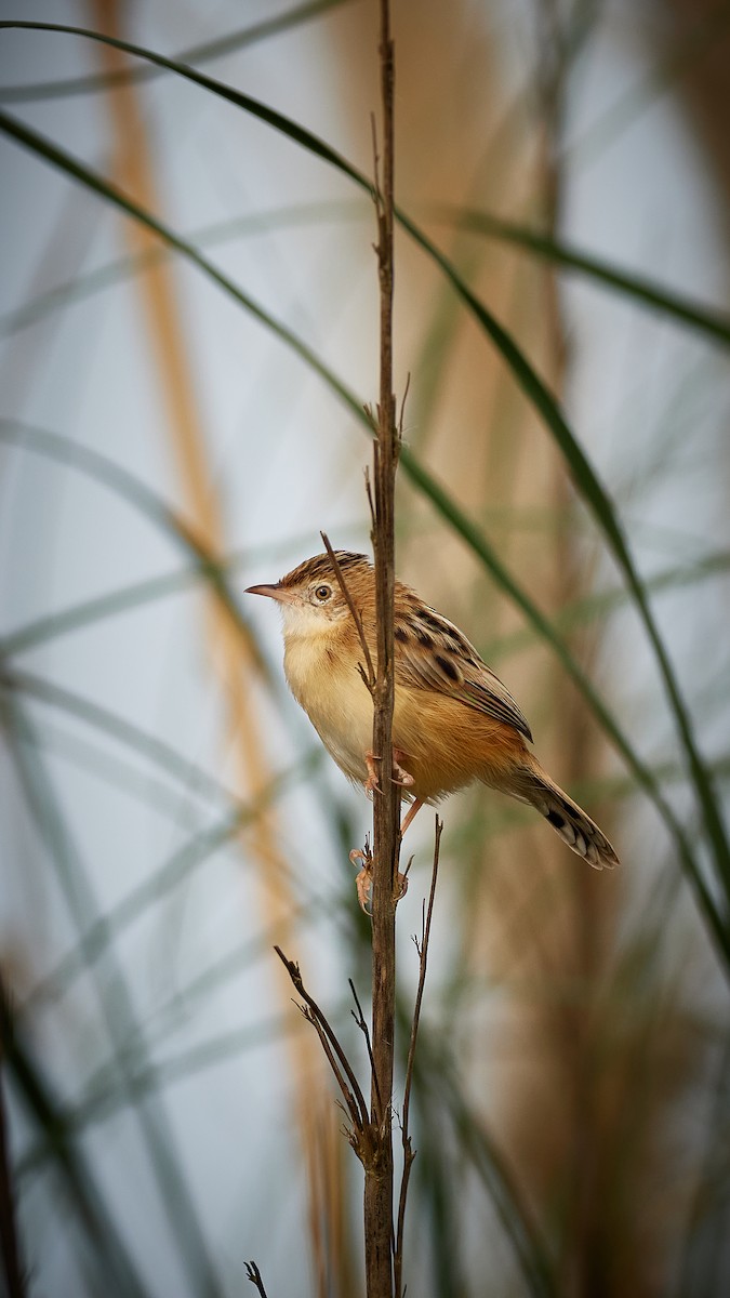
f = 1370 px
Quick check: width of the small bird seen at [427, 699]? Tell me briefly.
4.3 cm
What's the physical length of the thin branch seen at [328, 1033]? Tell me briefly.
3.7 cm, roughly.
The small bird seen at [427, 699] — real length? Answer in a sentence.
I'd say 10.5 cm.
Between the thin branch seen at [328, 1033] and the small bird seen at [427, 699], what's closest to the camera? Answer in a sentence.
The thin branch is the nearer one.
